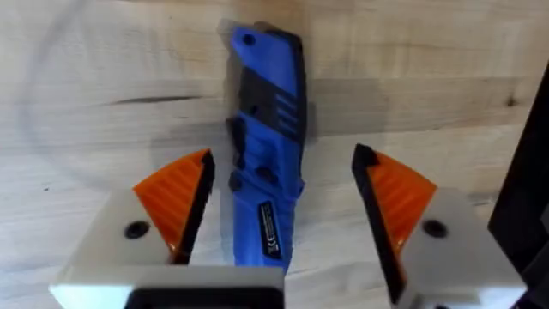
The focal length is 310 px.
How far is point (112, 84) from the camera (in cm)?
20.5
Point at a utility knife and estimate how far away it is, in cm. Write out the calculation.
Position in the image: (264, 146)
Opposite edges: (234, 148), (303, 150)
Size in the image = sqrt((303 - 234)**2 + (150 - 148)**2) = 69 px
Real size ~ 4.8 cm
Distance = focal length * real size / size in the image = 310 * 4.8 / 69 = 21.6 cm
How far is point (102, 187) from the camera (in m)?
0.226
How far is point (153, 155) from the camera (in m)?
0.229
